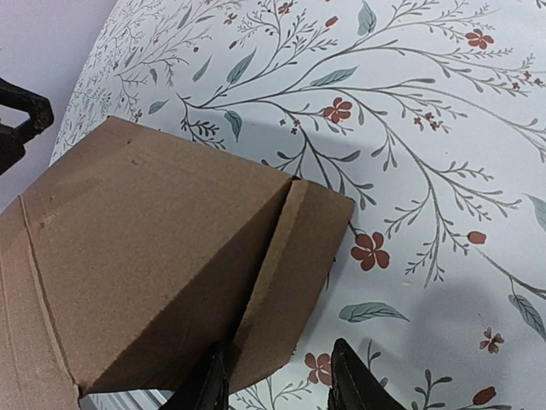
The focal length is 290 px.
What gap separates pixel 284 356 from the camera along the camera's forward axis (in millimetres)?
129

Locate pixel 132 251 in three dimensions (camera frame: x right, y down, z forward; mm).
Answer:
(-46, 16, 86)

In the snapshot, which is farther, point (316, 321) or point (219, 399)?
point (316, 321)

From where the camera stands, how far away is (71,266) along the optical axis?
0.088 meters

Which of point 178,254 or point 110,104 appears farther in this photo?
point 110,104

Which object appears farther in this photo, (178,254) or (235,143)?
(235,143)

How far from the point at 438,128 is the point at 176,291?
0.124 m

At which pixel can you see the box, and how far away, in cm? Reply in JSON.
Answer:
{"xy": [145, 239], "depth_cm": 8.8}

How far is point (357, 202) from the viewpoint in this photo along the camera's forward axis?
13.2 cm

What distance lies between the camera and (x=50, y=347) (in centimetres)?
6.4

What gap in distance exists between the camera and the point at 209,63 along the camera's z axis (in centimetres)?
21.5

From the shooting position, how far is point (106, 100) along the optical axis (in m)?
0.334

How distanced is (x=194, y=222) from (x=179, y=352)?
0.041 meters

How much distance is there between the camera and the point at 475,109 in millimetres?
106

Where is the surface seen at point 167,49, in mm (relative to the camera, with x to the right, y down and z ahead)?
(-112, -162, 264)

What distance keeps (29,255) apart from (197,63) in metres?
0.196

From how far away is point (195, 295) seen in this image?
0.076m

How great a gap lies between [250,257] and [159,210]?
0.036m
